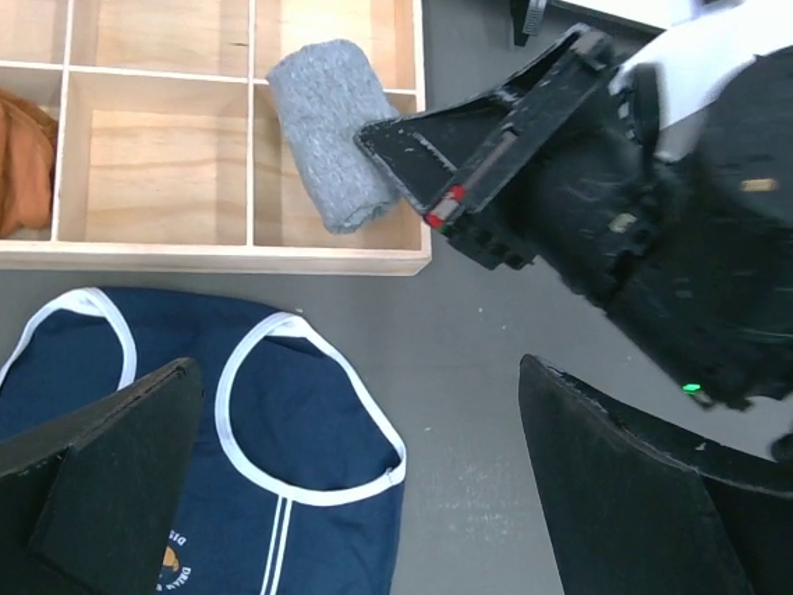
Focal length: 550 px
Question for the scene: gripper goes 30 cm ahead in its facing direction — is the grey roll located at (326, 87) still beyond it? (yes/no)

No

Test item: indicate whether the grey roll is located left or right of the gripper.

Left

